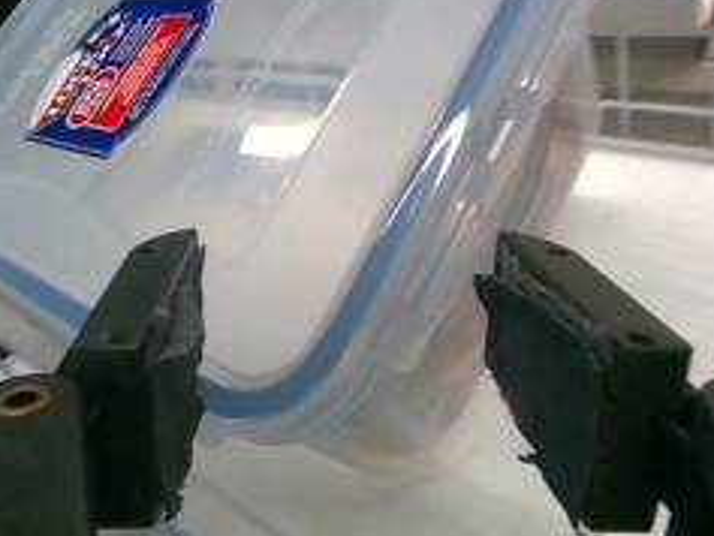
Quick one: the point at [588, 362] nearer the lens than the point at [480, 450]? Yep
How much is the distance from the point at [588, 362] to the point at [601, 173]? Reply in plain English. distance from the point at [588, 362] to the point at [601, 173] is roughly 0.448 metres
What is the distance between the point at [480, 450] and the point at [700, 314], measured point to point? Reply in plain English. The segment joining the point at [480, 450] and the point at [700, 314] has a length of 0.155 metres.
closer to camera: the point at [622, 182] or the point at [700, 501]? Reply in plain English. Looking at the point at [622, 182] and the point at [700, 501], what sits nearer the lens is the point at [700, 501].
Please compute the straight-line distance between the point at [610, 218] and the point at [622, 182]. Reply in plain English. Taking depth into account, the point at [610, 218] and the point at [622, 182] are 0.038 metres apart.
